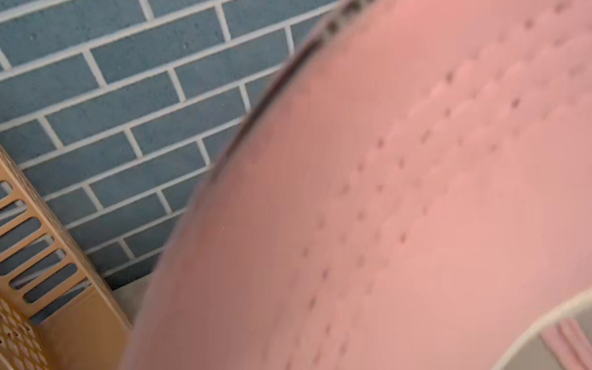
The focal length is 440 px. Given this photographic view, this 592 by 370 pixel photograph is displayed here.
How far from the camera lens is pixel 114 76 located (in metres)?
0.415

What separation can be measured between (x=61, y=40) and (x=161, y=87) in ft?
0.301

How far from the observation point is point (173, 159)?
0.487 meters

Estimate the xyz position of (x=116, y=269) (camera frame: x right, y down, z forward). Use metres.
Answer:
(-0.211, 0.093, 0.538)

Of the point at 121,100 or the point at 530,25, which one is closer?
the point at 530,25

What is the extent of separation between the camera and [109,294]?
0.492 m

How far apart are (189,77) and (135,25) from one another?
6.8 centimetres

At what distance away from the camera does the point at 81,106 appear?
41.9 cm

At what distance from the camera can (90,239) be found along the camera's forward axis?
1.646 ft

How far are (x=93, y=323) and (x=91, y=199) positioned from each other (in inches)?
5.08

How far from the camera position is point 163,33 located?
0.409 m

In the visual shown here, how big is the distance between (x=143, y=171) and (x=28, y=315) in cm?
18.7

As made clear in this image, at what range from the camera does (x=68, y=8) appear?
1.216ft

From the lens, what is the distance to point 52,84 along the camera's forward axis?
1.312ft

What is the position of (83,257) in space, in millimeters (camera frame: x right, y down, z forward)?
(-226, 72, 486)

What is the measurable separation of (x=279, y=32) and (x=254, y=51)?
32 millimetres

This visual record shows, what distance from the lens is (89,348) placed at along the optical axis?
477mm

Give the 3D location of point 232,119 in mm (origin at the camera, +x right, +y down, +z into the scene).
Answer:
(-69, -67, 486)

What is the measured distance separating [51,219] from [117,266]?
117 millimetres
